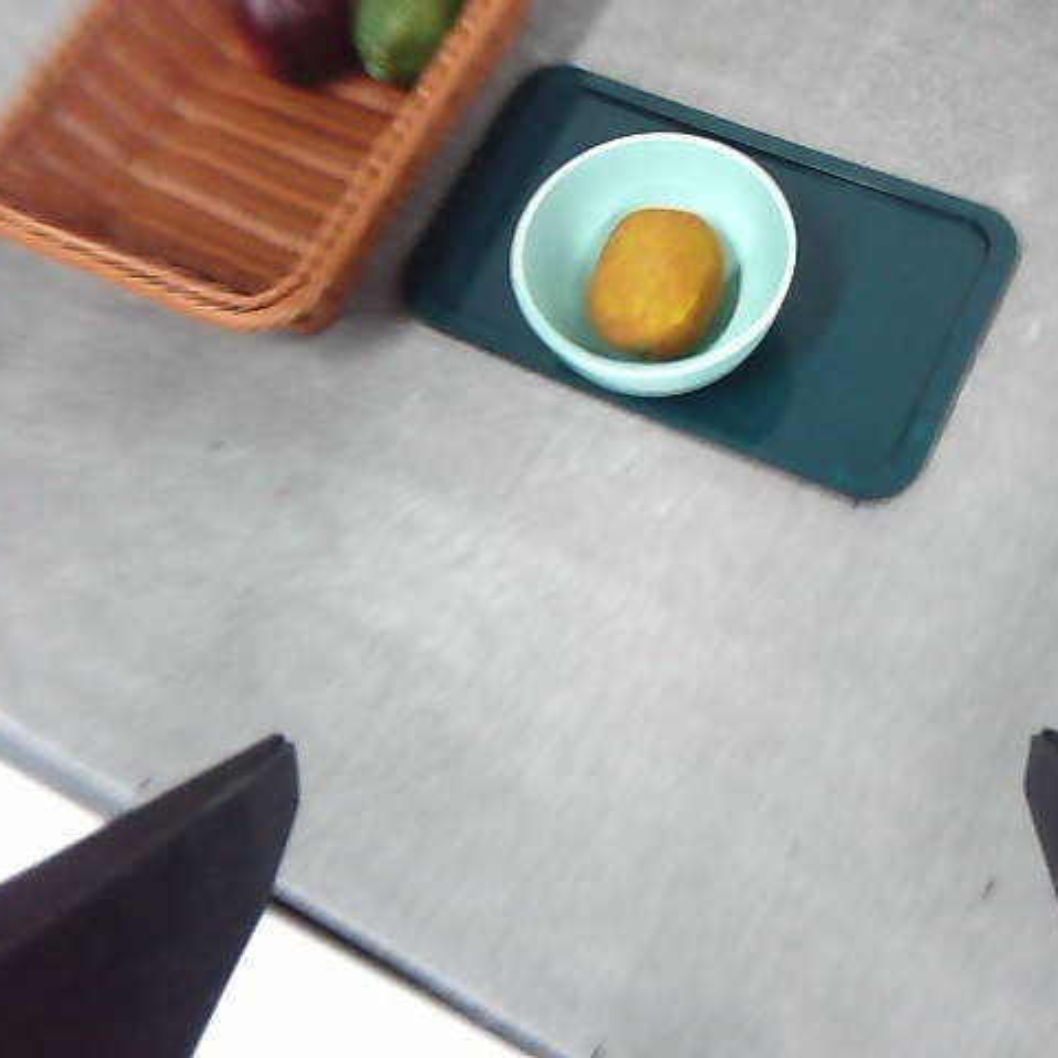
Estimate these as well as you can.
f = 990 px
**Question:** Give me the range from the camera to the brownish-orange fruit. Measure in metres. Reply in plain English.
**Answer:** Along the camera's viewing axis, the brownish-orange fruit is 0.426 m out.

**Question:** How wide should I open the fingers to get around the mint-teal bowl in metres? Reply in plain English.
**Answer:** For the mint-teal bowl, the width is 0.122 m.

